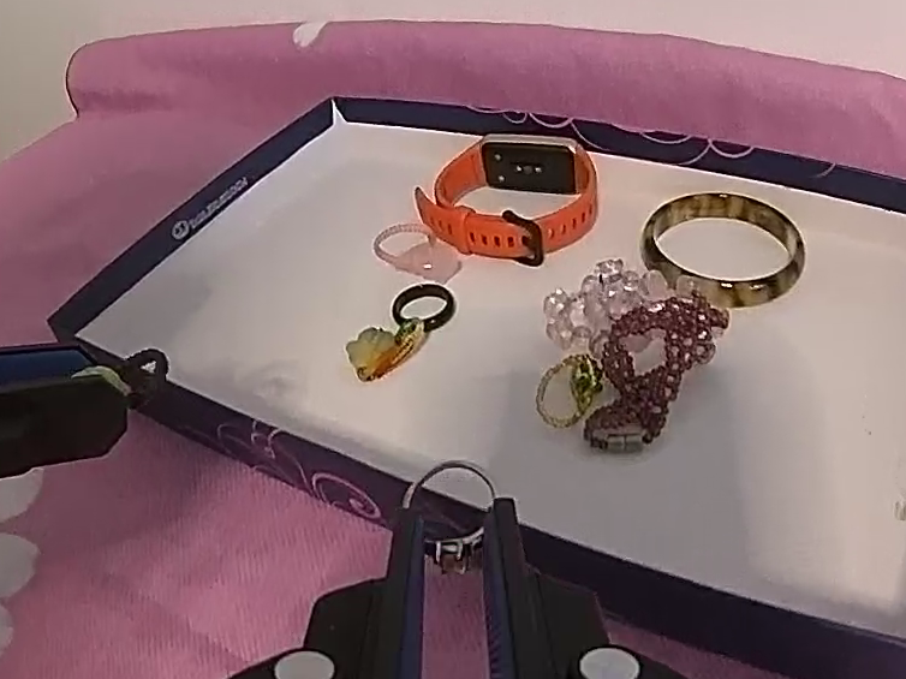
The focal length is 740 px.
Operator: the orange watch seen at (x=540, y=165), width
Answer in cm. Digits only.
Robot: 7
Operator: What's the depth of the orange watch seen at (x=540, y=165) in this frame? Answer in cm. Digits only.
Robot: 30
